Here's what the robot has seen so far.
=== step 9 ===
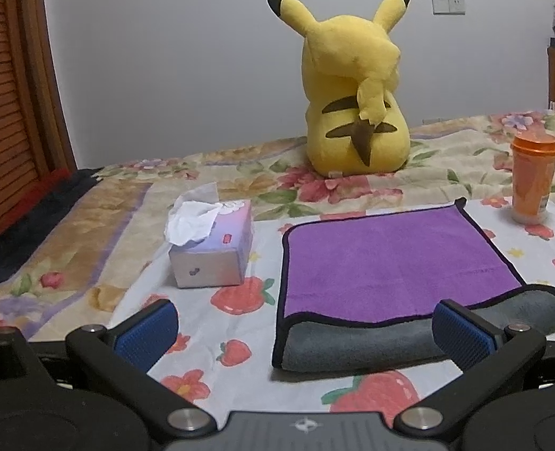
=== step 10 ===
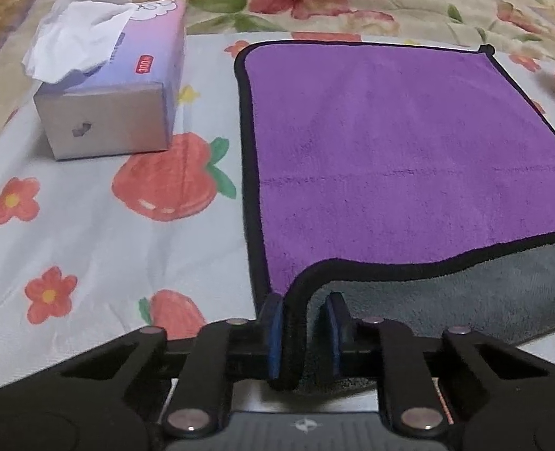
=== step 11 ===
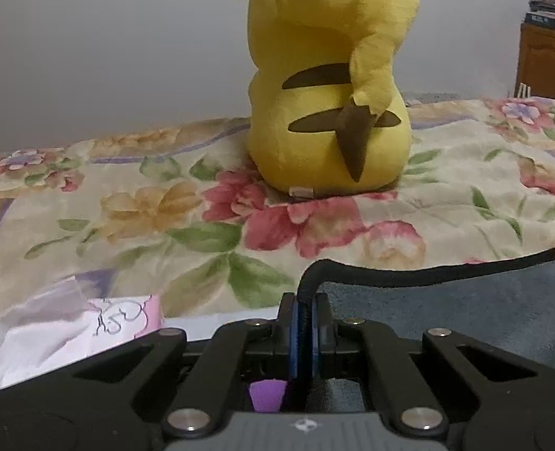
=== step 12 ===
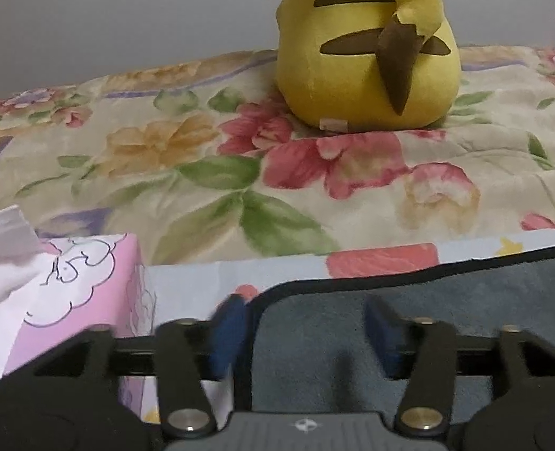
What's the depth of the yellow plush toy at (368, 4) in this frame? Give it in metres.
0.364
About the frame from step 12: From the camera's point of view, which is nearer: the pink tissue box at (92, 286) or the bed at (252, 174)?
pink tissue box
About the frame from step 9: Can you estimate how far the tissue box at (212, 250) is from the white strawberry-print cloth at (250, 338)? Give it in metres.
0.130
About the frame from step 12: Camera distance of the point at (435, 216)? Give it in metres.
0.319
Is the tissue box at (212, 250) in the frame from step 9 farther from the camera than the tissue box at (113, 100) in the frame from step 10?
yes
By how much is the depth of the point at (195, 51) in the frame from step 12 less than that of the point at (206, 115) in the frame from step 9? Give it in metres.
0.506
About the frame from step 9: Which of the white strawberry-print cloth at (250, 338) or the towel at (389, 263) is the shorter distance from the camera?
white strawberry-print cloth
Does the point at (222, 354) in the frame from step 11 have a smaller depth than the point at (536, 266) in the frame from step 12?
yes
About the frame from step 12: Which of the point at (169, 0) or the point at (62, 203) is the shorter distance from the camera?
point at (62, 203)
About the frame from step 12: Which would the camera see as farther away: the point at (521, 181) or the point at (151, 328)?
point at (521, 181)
